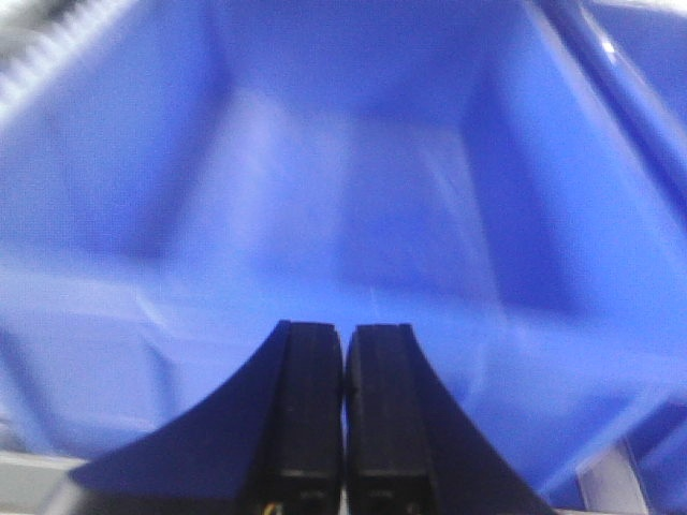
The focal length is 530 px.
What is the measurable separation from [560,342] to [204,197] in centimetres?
35.9

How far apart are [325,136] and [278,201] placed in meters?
0.128

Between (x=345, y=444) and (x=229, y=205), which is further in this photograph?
(x=229, y=205)

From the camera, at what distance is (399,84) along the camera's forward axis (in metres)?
0.610

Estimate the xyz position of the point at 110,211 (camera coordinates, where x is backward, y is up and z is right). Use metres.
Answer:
(-0.383, 0.016, -0.158)

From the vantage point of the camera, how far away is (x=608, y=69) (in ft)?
1.376

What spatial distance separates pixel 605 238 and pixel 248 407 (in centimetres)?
28.8

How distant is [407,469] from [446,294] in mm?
377

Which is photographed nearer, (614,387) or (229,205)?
(614,387)

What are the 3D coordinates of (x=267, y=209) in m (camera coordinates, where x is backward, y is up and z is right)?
(-0.491, 0.022, -0.058)

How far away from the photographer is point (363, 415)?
8.6 cm

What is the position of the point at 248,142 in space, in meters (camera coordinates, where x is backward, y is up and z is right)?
(-0.567, 0.098, -0.087)

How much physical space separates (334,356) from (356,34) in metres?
0.530

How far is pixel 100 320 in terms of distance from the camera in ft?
0.650

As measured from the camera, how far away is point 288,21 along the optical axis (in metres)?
0.571

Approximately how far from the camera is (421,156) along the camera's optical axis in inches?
23.21

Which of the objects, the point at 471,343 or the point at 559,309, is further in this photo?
the point at 559,309

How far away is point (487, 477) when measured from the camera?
70 millimetres

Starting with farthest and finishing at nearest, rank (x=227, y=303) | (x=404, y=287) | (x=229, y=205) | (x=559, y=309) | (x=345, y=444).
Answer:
(x=229, y=205)
(x=404, y=287)
(x=559, y=309)
(x=227, y=303)
(x=345, y=444)

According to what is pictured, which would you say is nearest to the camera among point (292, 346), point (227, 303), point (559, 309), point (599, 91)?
point (292, 346)

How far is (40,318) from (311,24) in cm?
46.2

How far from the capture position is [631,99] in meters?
0.383

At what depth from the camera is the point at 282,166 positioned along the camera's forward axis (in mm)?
544
